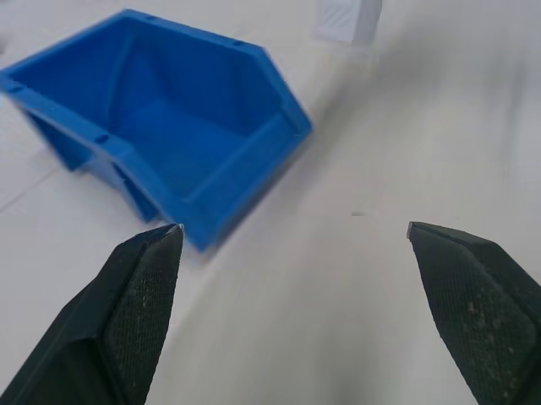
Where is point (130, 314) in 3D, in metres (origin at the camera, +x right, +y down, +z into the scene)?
(-0.027, 0.022, 0.065)

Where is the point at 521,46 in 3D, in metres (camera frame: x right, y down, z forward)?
(0.251, -0.157, 0.328)

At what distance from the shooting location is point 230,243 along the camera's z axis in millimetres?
219

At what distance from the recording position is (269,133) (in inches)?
8.54

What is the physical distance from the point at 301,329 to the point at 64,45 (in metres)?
0.257

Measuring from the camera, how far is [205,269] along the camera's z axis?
20.9cm

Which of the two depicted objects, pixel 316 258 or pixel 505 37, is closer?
pixel 316 258

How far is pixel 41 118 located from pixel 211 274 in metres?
0.148

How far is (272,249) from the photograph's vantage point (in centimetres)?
21.3

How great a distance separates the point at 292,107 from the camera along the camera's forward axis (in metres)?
0.223

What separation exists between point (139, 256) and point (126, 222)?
17.5cm

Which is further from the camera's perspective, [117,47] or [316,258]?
[117,47]

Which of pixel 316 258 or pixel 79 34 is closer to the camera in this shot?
pixel 316 258

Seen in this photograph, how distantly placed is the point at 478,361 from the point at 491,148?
0.229 metres

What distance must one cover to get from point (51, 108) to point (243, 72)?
0.119m

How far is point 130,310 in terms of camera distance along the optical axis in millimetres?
65

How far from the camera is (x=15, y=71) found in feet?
0.737

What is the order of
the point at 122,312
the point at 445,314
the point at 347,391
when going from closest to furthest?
the point at 122,312, the point at 445,314, the point at 347,391

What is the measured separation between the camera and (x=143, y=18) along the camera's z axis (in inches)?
9.96

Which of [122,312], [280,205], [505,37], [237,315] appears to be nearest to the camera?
[122,312]

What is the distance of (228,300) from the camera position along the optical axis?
0.638 ft

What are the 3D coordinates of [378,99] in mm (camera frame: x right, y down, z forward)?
(96, -93, 295)

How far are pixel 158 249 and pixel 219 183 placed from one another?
4.53 inches
